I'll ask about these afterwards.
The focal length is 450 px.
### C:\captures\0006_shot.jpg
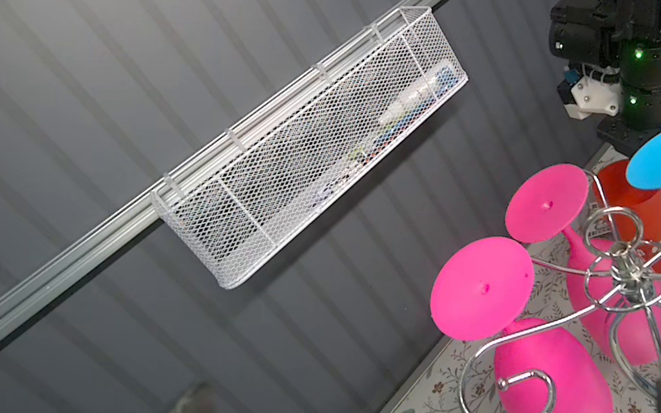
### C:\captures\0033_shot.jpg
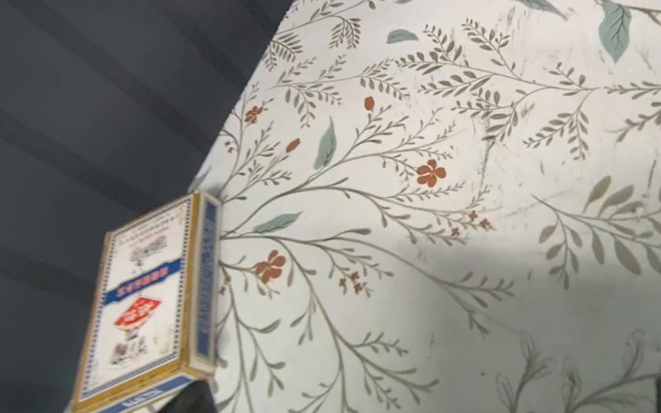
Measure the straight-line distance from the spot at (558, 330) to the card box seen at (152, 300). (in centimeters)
Approx. 18.9 cm
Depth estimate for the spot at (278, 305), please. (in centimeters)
Approx. 23.1 cm
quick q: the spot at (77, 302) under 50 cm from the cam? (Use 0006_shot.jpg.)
Nope
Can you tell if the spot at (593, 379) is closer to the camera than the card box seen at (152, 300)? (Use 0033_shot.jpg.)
Yep
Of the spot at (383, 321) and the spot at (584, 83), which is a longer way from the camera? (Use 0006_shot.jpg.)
The spot at (383, 321)
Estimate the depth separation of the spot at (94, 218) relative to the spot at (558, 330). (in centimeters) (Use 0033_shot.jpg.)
Approx. 16.7 cm
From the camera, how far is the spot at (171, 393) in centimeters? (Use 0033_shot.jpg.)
Approx. 24.0 cm
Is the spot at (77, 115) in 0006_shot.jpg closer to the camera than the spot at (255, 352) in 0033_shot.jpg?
Nope
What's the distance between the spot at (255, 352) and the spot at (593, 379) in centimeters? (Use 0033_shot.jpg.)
Approx. 14.4 cm
